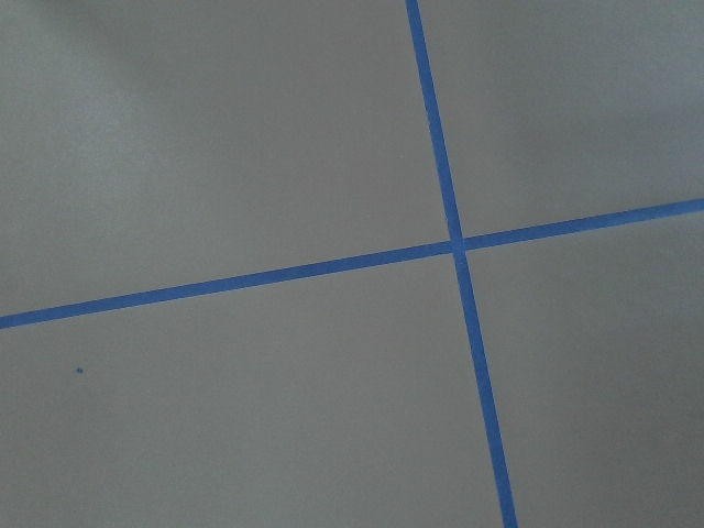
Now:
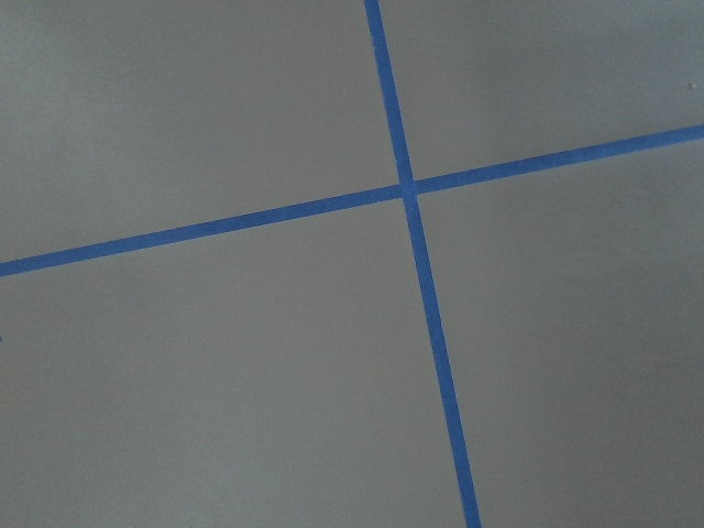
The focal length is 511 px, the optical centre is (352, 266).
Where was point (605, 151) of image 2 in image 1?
[636, 216]
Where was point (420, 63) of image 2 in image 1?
[470, 135]
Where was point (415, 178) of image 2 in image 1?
[464, 236]
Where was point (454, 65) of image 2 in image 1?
[500, 138]
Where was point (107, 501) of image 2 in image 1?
out of view
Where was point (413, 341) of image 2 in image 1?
[461, 385]
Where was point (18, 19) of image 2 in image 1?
[117, 89]
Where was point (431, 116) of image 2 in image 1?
[479, 181]
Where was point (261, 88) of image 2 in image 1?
[328, 154]
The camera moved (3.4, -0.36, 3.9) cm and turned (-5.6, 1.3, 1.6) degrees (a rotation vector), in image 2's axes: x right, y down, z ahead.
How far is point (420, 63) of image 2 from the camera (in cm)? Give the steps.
Match in image 1: (470, 135)
Lens distortion: small
Corrected for the turn = (470, 135) rotated by (5.6, -1.3, -1.6) degrees = (457, 78)
Parallax in x = 457 − 420 = 37 px
Pixels from centre = 457 − 352 = 105 px
Depth = (focal length × move right − pixels from centre × move ahead) / parallax = (511 × 3.4 − 105 × 3.9) / 37 = (1737.4 − 409.5) / 37 = 1327.9 / 37 = 35.9 cm
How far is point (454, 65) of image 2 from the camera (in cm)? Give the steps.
Match in image 1: (500, 138)
Lens distortion: small
Corrected for the turn = (500, 138) rotated by (5.6, -1.3, -1.6) degrees = (487, 80)
Parallax in x = 487 − 454 = 33 px
Pixels from centre = 487 − 352 = 135 px
Depth = (focal length × move right − pixels from centre × move ahead) / parallax = (511 × 3.4 − 135 × 3.9) / 33 = (1737.4 − 526.5) / 33 = 1210.9 / 33 = 36.7 cm
